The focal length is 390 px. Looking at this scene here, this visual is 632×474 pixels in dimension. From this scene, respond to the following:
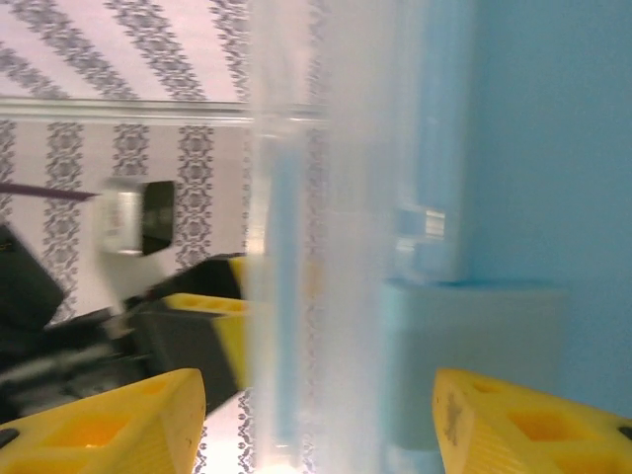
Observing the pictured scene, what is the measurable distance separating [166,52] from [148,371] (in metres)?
0.59

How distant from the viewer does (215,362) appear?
171 mm

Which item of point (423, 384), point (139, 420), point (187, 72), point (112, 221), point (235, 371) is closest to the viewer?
point (139, 420)

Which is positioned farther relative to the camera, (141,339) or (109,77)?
(109,77)

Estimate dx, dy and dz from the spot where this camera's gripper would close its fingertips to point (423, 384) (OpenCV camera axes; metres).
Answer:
(0.028, 0.002, 0.009)

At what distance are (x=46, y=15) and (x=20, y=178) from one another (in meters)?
0.40

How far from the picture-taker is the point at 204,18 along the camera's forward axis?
0.53 m

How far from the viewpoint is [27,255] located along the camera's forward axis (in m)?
0.23

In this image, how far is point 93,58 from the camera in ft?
2.08

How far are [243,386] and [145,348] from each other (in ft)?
0.17

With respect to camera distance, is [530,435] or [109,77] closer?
[530,435]

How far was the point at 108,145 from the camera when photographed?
80.8cm

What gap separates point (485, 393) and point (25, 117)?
1.00 m

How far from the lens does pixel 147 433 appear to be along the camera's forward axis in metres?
0.06

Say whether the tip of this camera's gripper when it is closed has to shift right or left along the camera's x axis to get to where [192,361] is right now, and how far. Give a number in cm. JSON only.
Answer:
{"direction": "left", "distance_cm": 5.6}

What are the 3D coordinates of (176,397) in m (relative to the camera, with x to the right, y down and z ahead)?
(-0.028, 0.031, 0.077)

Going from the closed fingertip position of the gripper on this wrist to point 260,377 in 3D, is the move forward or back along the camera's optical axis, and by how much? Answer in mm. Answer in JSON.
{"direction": "forward", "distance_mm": 78}

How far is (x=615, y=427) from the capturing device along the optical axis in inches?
2.51

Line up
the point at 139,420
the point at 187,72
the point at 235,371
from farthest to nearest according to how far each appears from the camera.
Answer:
the point at 187,72 > the point at 235,371 > the point at 139,420

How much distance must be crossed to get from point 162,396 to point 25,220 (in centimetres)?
88.4

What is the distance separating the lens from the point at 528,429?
0.07 m

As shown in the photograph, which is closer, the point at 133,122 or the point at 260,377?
the point at 260,377

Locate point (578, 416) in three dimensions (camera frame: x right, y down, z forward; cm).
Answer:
(4.6, 3.1, 6.7)

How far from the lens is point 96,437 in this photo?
0.07 metres

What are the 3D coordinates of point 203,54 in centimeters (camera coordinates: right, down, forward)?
(-18.1, -30.0, 62.2)

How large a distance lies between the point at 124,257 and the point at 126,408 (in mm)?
168

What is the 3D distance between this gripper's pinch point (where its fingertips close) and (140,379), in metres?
0.13
